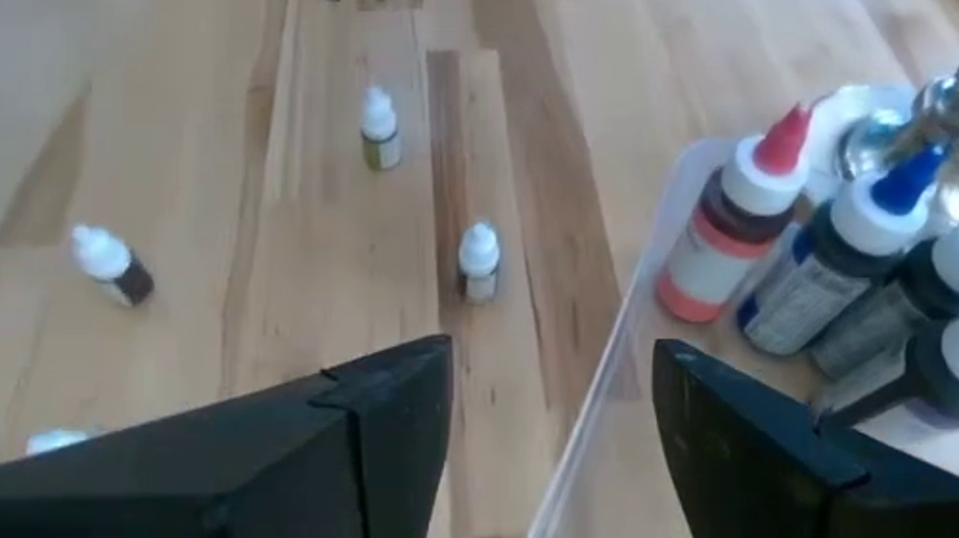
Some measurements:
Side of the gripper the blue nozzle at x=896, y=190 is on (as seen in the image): right
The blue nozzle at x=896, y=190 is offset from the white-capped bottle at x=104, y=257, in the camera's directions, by 296 mm right, 23 mm up and 44 mm back.
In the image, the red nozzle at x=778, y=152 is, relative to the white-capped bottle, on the right.
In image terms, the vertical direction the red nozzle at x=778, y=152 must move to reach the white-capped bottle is down.
